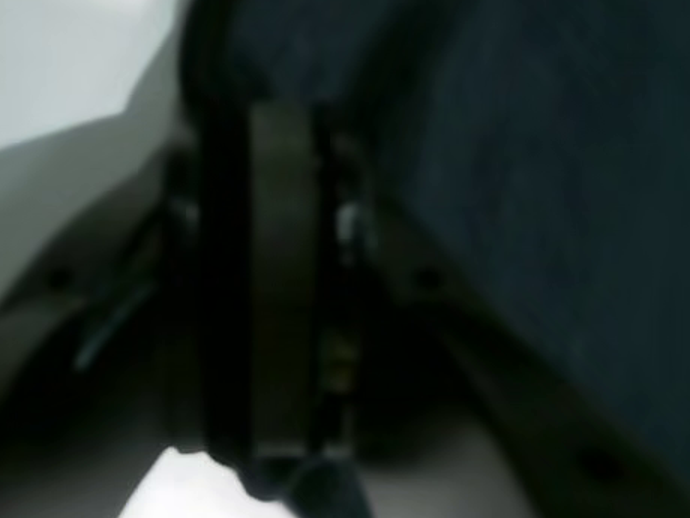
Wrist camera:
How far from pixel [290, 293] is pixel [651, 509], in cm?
5 cm

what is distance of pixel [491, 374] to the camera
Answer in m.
0.08 m

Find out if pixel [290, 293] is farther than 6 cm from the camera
yes

